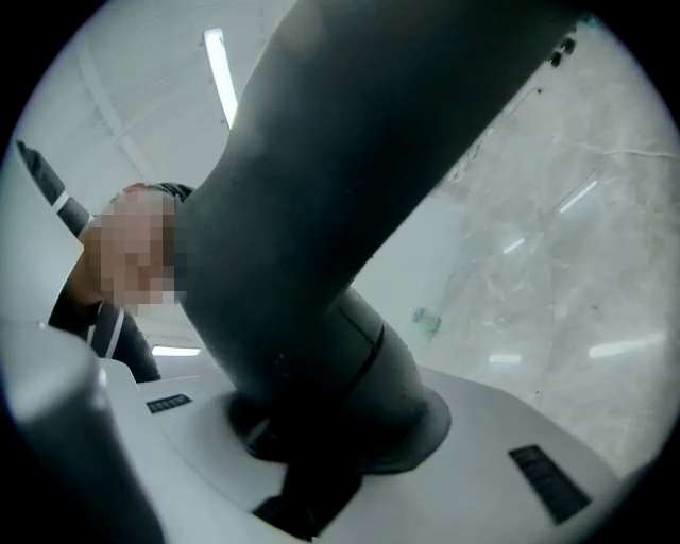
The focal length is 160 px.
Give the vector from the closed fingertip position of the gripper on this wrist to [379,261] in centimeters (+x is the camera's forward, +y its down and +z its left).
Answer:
(89.8, -12.6, -24.0)

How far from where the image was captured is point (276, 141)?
8.7 centimetres

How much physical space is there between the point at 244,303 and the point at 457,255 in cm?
132.4

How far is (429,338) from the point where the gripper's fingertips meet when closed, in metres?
0.918

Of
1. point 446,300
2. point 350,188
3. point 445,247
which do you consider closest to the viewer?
point 350,188

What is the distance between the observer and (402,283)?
3.164 feet

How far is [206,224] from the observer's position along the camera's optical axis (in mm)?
88

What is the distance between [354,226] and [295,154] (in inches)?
2.42

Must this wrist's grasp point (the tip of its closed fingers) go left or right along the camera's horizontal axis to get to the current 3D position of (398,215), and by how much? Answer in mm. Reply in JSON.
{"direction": "right", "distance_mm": 40}

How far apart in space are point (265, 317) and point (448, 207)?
1.726 metres

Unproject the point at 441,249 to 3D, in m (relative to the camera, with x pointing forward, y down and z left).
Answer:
(1.090, -0.182, -0.736)

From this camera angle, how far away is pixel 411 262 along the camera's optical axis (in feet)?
3.351

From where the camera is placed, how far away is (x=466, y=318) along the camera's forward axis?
618mm

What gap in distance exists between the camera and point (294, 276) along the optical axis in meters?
0.087

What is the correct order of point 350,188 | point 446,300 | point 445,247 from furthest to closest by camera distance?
point 445,247, point 446,300, point 350,188

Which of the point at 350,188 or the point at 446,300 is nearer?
the point at 350,188

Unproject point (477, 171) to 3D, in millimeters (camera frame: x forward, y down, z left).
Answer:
(1371, -1200, -1582)

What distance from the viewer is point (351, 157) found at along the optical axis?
3.38 inches

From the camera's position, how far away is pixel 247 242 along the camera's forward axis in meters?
0.087

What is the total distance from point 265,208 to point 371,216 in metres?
0.063

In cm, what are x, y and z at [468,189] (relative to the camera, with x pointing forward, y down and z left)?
(148.0, -98.3, -146.5)

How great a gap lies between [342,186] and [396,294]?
925 mm

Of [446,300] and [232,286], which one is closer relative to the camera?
[232,286]

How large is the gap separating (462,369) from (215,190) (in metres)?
0.783

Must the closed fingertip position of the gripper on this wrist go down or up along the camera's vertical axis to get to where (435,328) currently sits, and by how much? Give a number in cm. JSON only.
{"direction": "down", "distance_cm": 25.4}

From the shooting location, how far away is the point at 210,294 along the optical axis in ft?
0.286

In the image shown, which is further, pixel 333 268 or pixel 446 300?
pixel 446 300
